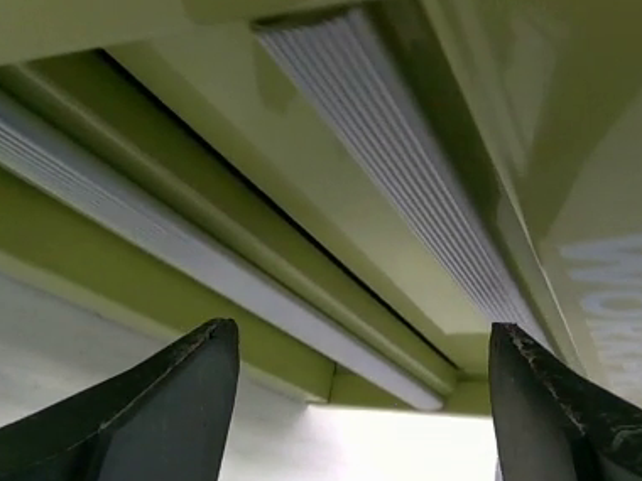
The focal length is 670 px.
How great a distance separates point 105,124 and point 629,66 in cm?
8.4

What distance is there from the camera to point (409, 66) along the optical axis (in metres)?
0.08

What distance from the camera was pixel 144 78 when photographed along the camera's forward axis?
116mm

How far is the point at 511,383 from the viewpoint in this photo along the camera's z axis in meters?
0.12

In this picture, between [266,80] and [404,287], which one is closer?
[266,80]

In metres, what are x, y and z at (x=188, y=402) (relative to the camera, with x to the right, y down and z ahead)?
(-0.022, 0.027, 0.113)

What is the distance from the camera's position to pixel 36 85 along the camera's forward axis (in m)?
0.11

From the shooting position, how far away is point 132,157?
12.4cm

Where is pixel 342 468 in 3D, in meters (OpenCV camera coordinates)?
(0.012, 0.128, 0.370)

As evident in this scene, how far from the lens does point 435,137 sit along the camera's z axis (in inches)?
3.48

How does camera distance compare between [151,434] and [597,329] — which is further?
[597,329]

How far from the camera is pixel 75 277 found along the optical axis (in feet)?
0.62

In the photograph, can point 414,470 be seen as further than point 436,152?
Yes

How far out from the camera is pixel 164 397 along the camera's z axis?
0.10m

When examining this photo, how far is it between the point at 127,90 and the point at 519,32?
75 mm

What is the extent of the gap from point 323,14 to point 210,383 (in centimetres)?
7.8

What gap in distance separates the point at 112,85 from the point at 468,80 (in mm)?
67
